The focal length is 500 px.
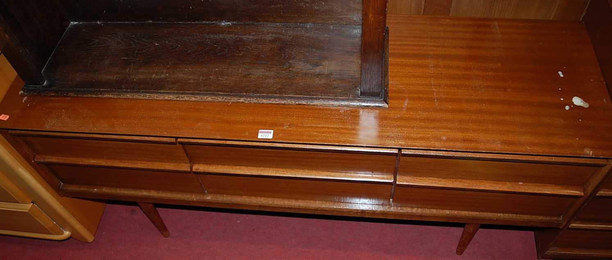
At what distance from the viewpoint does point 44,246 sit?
182 cm

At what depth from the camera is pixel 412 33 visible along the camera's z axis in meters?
1.41

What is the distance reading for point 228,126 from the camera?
1.24 meters

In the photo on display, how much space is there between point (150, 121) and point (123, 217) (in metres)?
0.76

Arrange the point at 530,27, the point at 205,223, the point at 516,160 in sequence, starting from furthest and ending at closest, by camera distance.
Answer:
the point at 205,223, the point at 530,27, the point at 516,160

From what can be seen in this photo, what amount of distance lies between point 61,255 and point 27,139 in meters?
0.62

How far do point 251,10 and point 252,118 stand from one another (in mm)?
381

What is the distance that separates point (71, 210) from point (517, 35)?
148cm

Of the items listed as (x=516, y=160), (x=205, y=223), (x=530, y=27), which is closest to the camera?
(x=516, y=160)

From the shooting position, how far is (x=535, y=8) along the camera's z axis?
143 cm

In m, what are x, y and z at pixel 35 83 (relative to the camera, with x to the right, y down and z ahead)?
(-0.75, -0.13, 1.38)

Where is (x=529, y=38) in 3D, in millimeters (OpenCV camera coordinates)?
(616, -252, 1380)

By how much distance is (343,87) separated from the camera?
1.30m

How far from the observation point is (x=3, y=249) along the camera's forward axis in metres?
1.82

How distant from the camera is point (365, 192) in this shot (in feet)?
4.53

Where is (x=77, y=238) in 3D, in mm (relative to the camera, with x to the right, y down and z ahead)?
(-802, 379, 1759)

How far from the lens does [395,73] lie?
132cm

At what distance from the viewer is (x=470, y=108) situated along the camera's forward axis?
124cm

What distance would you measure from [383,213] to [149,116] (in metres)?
0.69

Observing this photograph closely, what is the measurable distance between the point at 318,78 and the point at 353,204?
0.37m

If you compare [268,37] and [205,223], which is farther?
[205,223]

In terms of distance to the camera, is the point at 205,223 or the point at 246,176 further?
the point at 205,223
